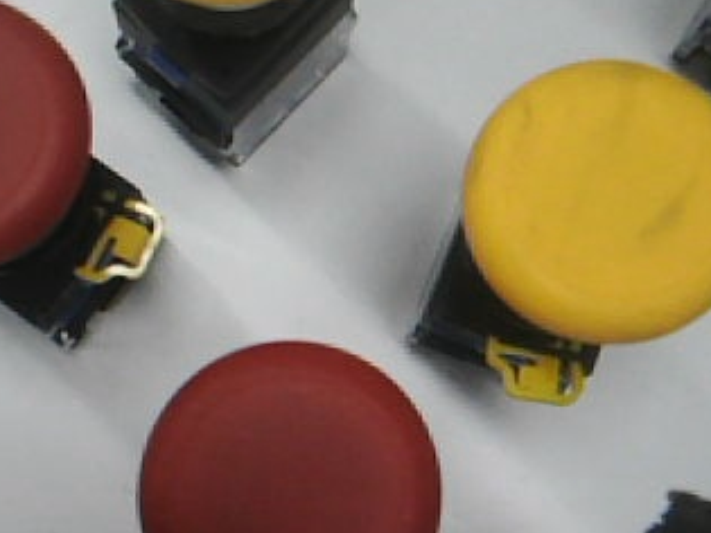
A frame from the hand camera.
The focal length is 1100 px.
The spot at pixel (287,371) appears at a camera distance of 0.140 metres.
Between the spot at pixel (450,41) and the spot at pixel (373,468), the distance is 0.118 metres.
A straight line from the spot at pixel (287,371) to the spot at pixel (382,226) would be 0.085 metres long.
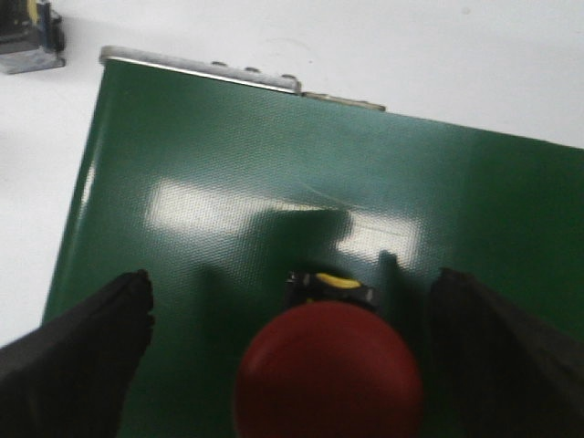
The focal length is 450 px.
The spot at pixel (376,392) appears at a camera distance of 0.097 metres.
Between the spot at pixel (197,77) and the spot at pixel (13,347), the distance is 0.117 metres.
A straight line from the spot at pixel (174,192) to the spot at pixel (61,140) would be 0.112 metres long.
